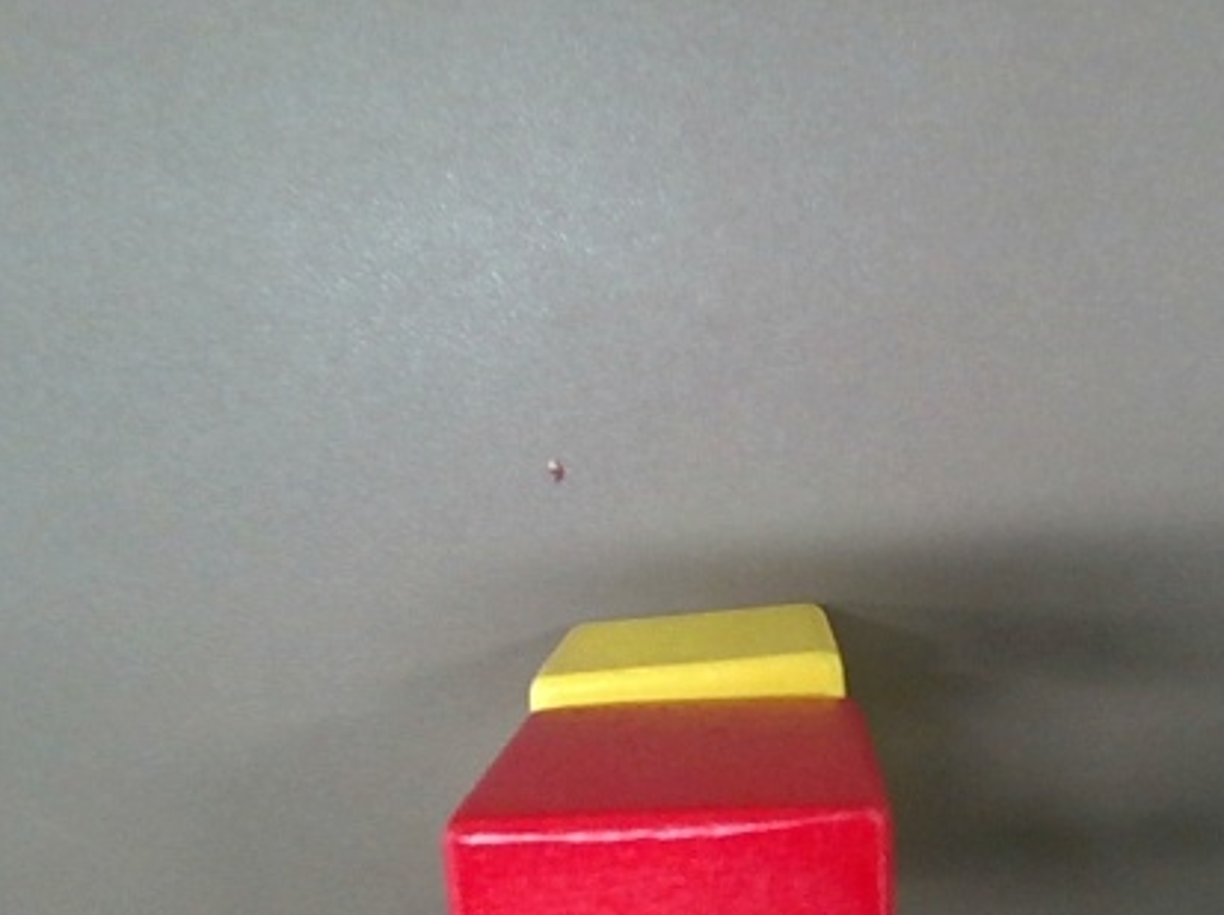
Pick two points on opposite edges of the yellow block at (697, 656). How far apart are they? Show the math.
Actual span ≈ 4.8 cm
Edge pixels: (545, 663), (841, 651)
Span in the image = √((841 - 545)² + (663 - 651)²) = 296 px
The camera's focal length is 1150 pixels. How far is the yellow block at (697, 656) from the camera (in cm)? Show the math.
Depth = focal length · actual span / span in the image = 1150 · 4.8 / 296 = 18.6 cm
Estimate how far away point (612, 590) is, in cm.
21.7
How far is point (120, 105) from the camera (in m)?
0.198
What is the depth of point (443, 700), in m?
0.220
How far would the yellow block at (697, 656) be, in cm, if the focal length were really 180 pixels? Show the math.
Depth = focal length · actual span / span in the image = 180 · 4.8 / 296 = 2.9 cm
